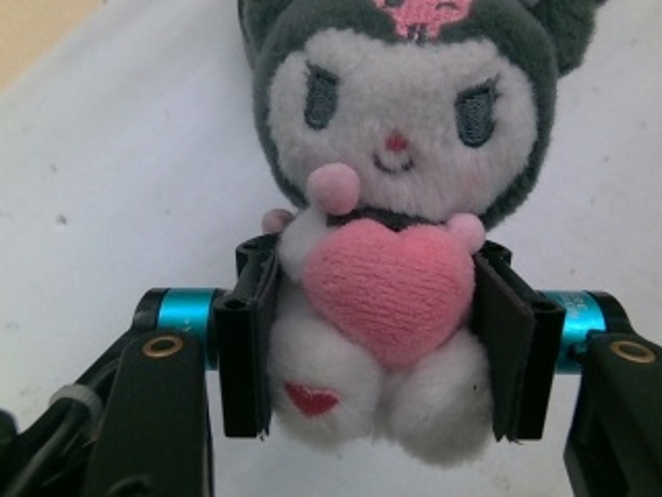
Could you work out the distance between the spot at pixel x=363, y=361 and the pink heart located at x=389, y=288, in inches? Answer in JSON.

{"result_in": 0.6}

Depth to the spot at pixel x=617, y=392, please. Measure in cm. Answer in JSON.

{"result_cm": 6.0}

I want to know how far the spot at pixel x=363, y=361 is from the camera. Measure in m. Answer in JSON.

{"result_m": 0.076}

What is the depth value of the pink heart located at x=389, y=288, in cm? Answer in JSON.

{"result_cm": 6.8}

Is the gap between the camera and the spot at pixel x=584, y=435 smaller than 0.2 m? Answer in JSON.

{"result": true}

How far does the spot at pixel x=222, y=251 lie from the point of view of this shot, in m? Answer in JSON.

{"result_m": 0.235}

